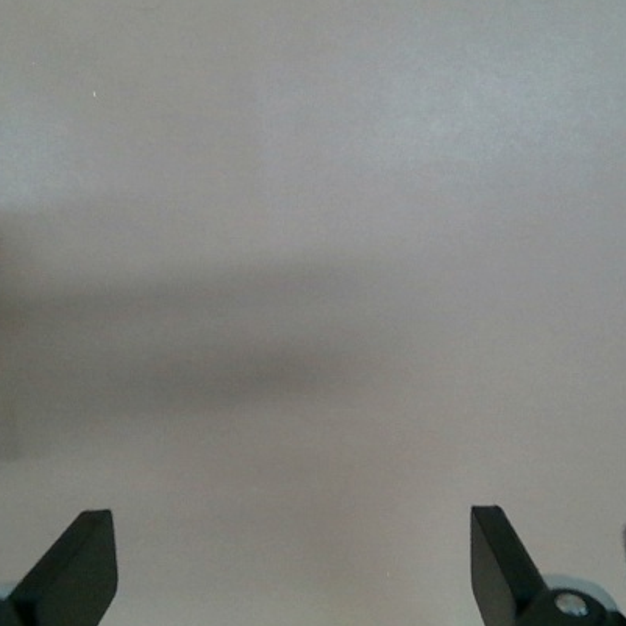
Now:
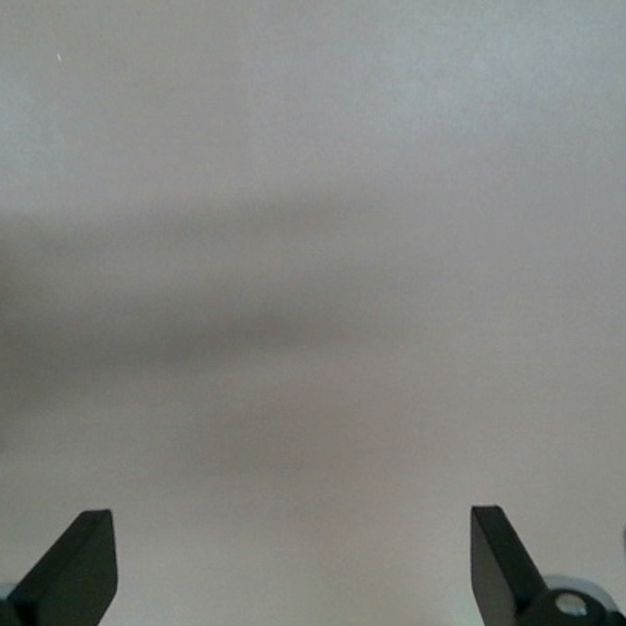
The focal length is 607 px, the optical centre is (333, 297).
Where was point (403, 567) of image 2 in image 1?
[404, 574]
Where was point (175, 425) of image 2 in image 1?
[188, 433]
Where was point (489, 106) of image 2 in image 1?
[478, 138]
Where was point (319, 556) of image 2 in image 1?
[323, 563]
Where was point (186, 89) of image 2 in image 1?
[207, 122]
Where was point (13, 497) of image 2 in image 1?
[31, 505]
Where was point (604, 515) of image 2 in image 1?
[595, 521]
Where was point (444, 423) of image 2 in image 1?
[441, 431]
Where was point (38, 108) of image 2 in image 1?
[73, 138]
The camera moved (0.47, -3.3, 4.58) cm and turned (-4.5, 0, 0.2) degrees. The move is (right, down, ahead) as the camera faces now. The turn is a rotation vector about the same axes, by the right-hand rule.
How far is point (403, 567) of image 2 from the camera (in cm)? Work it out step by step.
Same point in image 1: (404, 574)
Lens distortion: small
With the camera's turn undone = (404, 574) rotated by (4.5, 0, -0.2) degrees = (403, 518)
Parallax in y = 518 - 567 = -49 px
Pixels from centre = 518 - 297 = 221 px
Depth = (focal length * move down - pixels from centre * move ahead) / parallax = (607 * (-3.3) - 221 * 4.58) / (-49) = (-2003.1 - 1012.18) / (-49) = -3015.28 / (-49) = 61.5 cm
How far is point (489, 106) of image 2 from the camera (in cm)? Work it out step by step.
Same point in image 1: (478, 138)
Lens distortion: small
With the camera's turn undone = (478, 138) rotated by (4.5, 0, -0.2) degrees = (481, 85)
Parallax in y = 85 - 106 = -21 px
Pixels from centre = 85 - 297 = -212 px
Depth = (focal length * move down - pixels from centre * move ahead) / parallax = (607 * (-3.3) - (-212) * 4.58) / (-21) = (-2003.1 - (-970.96)) / (-21) = -1032.14 / (-21) = 49.1 cm
